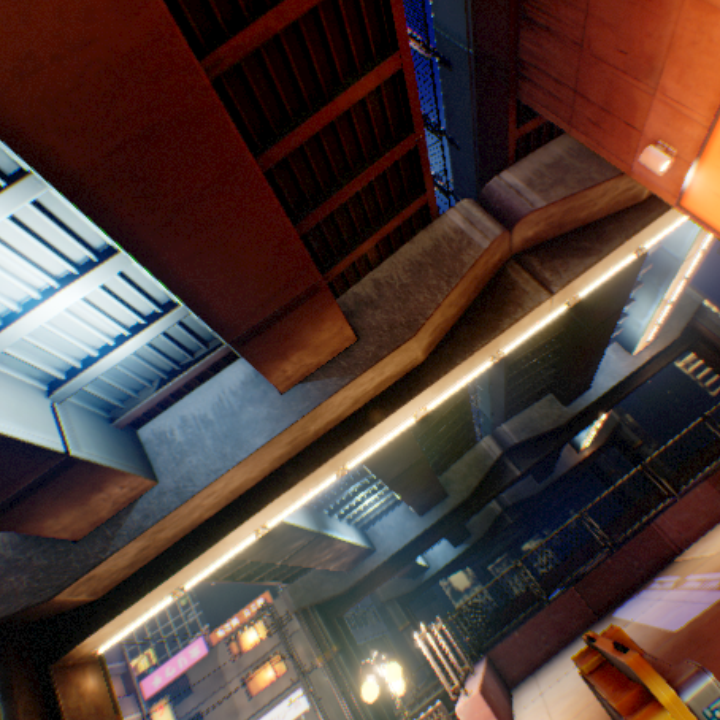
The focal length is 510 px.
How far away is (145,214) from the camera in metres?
6.50

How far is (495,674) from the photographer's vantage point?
11770mm

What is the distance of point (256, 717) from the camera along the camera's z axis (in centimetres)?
3987

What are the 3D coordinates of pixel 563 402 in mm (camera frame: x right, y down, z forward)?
(12499, 2542, 30800)

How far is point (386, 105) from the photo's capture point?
9431 millimetres

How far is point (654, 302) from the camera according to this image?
25986 mm

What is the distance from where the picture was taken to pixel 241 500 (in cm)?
1223

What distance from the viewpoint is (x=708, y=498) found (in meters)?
13.2

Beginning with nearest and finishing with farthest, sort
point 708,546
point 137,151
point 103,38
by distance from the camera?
point 103,38 < point 137,151 < point 708,546

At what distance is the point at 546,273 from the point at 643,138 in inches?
185

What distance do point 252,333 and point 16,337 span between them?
3700 mm

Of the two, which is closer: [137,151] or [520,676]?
[137,151]

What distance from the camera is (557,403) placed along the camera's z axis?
31.5 m

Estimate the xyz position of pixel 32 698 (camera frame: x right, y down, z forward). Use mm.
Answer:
(-6971, 7206, 11251)

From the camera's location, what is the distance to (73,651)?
12.0m

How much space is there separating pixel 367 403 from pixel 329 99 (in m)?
6.76

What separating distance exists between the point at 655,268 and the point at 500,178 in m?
16.1

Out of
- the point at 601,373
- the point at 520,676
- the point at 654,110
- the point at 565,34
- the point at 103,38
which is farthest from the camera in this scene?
the point at 601,373

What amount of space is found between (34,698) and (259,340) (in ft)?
30.4

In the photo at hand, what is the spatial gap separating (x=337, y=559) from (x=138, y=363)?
64.3 ft

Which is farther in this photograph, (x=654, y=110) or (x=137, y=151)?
(x=654, y=110)

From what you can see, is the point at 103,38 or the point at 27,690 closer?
the point at 103,38

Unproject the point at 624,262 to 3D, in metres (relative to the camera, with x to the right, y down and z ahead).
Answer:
(7.01, -2.60, 13.18)
